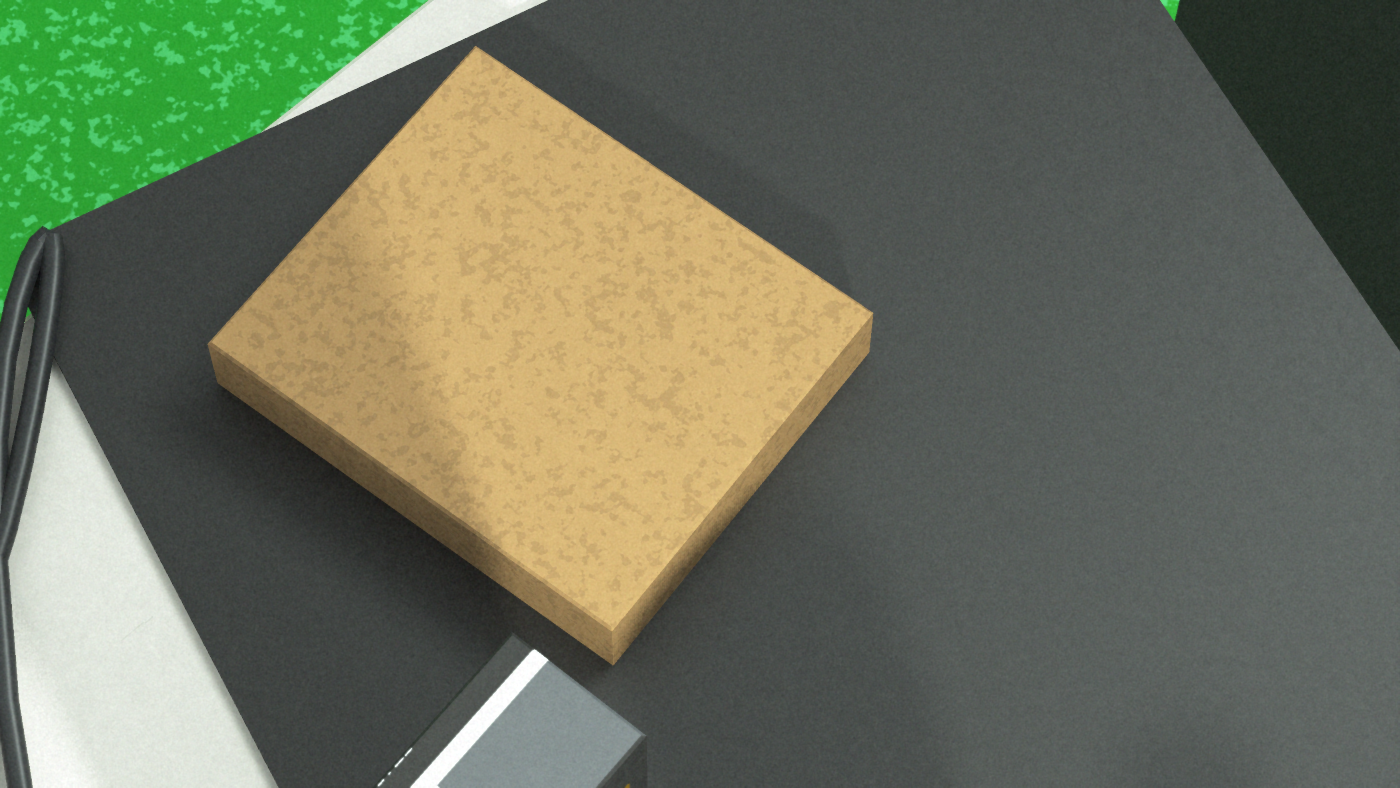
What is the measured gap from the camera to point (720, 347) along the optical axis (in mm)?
1020

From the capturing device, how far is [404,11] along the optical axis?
1868mm

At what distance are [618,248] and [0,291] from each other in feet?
2.72

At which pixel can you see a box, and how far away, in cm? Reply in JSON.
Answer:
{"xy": [542, 351], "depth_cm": 101.9}

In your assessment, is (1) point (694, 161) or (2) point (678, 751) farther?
(1) point (694, 161)

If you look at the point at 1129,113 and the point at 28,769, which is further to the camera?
the point at 1129,113

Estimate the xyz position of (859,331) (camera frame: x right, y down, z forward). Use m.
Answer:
(0.042, -0.017, 1.024)

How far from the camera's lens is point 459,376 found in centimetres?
101.6

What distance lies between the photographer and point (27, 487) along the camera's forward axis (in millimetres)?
1027

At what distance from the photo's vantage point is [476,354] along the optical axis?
3.342 ft

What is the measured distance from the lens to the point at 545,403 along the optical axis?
1.01 meters

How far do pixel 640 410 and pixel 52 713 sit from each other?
172 millimetres

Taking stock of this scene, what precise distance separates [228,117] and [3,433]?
32.51 inches

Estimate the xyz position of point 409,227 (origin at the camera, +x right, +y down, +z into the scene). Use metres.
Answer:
(-0.078, -0.045, 1.034)

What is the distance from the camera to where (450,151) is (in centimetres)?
104.4

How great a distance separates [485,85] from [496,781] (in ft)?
0.98

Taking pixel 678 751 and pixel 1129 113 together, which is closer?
pixel 678 751

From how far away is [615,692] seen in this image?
3.303 ft
